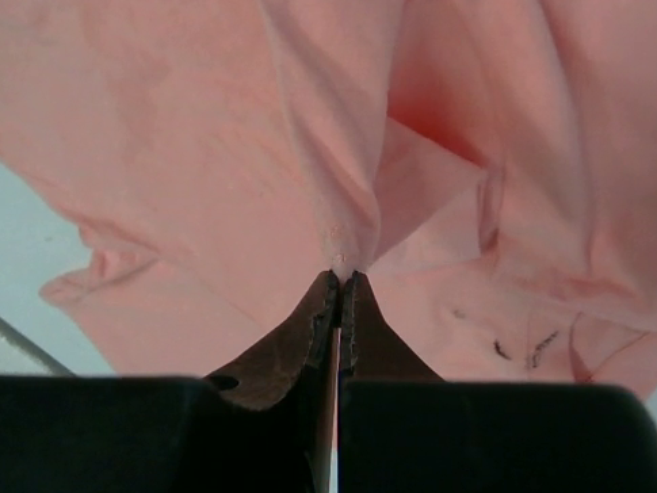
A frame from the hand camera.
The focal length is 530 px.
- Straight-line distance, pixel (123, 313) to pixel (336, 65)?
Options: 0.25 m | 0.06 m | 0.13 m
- 0.25 m
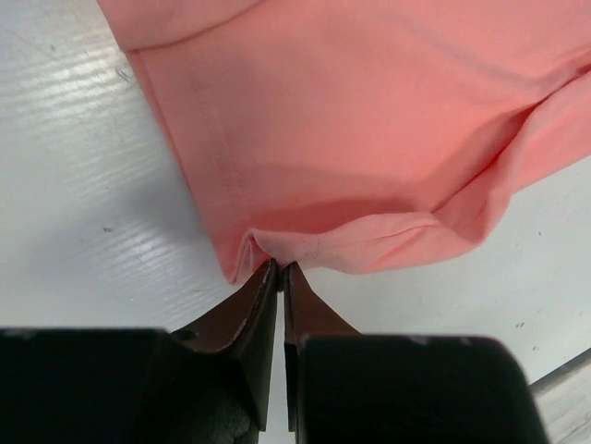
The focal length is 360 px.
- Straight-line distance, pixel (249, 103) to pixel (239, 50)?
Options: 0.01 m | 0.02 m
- 0.02 m
